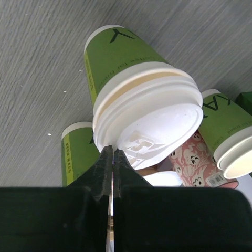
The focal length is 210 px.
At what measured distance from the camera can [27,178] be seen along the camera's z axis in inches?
14.31

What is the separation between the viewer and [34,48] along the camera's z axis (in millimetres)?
203

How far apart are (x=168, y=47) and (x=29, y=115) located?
0.20 meters

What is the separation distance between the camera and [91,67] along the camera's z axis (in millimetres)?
182

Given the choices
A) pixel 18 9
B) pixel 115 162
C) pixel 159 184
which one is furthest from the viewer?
pixel 159 184

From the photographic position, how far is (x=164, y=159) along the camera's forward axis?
0.44m

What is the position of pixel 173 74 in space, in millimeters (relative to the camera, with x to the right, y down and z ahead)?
(32, -34, 139)

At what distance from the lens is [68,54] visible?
0.722 ft

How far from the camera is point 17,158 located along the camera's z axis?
1.034ft

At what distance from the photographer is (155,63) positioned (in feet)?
0.47

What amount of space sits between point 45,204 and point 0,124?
0.27m

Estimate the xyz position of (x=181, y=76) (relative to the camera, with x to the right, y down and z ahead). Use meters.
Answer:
(0.037, -0.033, 0.138)

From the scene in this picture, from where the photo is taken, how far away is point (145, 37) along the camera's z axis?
0.775 ft

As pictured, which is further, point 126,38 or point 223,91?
point 223,91

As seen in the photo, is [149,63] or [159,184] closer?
[149,63]

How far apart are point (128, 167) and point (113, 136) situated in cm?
4.4

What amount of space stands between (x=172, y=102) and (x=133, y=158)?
0.06m
